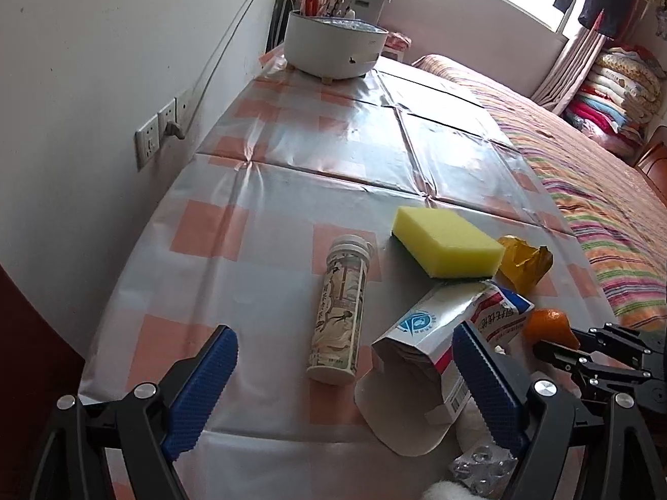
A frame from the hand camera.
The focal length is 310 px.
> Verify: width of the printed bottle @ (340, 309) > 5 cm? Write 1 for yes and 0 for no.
0
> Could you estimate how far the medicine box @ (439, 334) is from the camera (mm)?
163 mm
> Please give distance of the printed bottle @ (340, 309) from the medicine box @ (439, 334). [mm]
61 mm
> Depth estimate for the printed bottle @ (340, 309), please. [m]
0.185 m
